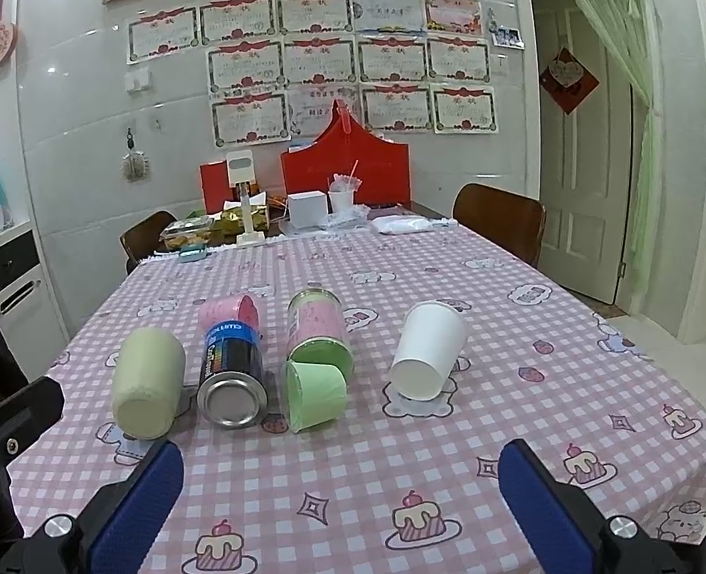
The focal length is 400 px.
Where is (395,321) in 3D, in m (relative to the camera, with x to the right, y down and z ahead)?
(0.058, 0.046, 0.542)

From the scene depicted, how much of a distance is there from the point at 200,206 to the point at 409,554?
1414 millimetres

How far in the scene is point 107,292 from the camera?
4.721 feet

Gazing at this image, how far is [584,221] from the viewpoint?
2.173 meters

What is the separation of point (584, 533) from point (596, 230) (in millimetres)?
2541

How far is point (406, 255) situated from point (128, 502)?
2.482 ft

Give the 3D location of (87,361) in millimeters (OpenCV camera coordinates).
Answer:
(-383, 98, 484)

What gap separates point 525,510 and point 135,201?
157.7cm

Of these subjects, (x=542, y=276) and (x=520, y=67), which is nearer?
(x=542, y=276)

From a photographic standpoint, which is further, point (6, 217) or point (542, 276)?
point (6, 217)

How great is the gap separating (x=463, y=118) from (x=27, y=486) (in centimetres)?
166.3

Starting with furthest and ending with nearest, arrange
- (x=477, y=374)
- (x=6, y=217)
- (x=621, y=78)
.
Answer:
(x=621, y=78) → (x=6, y=217) → (x=477, y=374)

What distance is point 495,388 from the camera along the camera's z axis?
38.8 centimetres

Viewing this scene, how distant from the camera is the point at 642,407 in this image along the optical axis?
12.81 inches

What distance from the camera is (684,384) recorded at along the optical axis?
4.514 feet

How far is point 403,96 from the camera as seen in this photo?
140.0cm

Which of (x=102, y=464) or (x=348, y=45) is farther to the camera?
(x=348, y=45)

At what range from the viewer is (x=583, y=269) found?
7.417 ft

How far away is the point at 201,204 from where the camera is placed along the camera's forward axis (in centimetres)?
140.6

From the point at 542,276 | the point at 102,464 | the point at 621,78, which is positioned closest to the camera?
the point at 102,464

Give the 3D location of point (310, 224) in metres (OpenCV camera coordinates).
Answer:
(-0.115, -0.172, 1.098)

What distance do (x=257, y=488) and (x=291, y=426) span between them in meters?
0.077

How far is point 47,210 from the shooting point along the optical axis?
4.169ft
